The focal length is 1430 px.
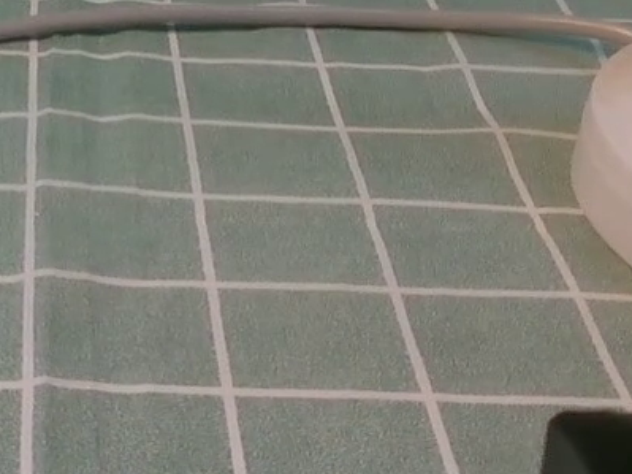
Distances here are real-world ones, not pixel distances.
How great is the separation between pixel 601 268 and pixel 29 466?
173 millimetres

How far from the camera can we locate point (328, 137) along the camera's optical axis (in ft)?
1.451

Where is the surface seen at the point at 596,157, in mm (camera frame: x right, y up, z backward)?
(78, 23, -418)

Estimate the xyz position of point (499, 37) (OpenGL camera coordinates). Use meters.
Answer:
(0.063, 0.070, -0.509)

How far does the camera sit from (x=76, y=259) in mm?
377

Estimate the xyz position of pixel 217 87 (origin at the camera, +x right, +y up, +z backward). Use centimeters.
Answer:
(-3.1, 4.8, -45.7)

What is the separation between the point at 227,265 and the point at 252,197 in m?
0.034

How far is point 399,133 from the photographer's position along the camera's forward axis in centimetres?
44.9

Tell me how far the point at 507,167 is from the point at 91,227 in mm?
131

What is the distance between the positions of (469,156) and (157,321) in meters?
0.128

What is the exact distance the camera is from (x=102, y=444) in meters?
0.325

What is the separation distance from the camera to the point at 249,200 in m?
0.410

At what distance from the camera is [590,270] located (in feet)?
1.335

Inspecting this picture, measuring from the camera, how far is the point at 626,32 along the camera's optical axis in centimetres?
51.3

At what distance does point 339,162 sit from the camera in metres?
0.432

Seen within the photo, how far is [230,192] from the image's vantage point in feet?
1.352
